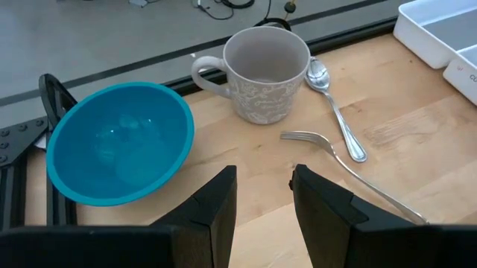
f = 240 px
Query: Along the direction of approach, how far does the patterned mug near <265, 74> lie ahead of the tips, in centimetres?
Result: Moving straight along its axis, the tool tip reaches the level of the patterned mug near <265, 74> after 27.4 cm.
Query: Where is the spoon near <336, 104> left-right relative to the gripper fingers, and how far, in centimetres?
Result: The left-right offset of the spoon near <336, 104> with respect to the end effector is 13.2 cm to the right.
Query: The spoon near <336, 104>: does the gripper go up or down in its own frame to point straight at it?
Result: In the gripper frame, pointing straight at the spoon near <336, 104> requires the gripper to move down.
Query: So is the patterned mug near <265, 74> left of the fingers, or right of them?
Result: To bring the tool in line with the patterned mug near <265, 74>, nudge it right.
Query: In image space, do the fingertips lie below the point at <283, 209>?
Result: No.
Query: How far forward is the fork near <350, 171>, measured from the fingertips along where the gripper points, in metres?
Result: The approach-axis offset between the TCP and the fork near <350, 171> is 0.168 m.
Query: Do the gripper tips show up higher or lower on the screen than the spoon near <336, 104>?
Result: The gripper tips are lower in the image.
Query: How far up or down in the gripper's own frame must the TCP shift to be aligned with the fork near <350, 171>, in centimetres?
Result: The up/down move of the end effector in its own frame that lines it up with the fork near <350, 171> is 8.7 cm down.
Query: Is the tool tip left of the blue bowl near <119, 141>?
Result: no
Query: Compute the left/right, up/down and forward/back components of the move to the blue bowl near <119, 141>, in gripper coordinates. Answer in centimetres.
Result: In the end effector's own frame, reaching the blue bowl near <119, 141> takes a move of 16.5 cm to the left, 5.6 cm down and 18.8 cm forward.
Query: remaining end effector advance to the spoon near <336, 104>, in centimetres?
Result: The forward offset of the spoon near <336, 104> from the gripper's fingertips along the gripper's pointing direction is 25.9 cm.
